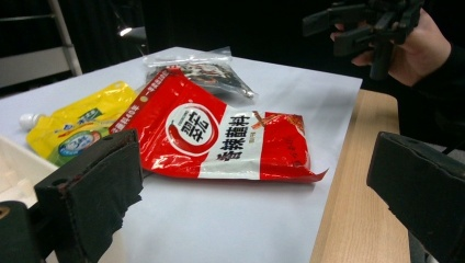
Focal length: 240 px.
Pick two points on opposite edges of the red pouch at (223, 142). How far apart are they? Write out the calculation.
Actual span: about 21.1 cm
Edge pixels: (130, 106), (319, 180)
Span in the image = sqrt((319 - 130)^2 + (180 - 106)^2) = 203 px
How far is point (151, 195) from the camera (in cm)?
22.3
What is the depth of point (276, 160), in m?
0.235
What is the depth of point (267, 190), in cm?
23.4
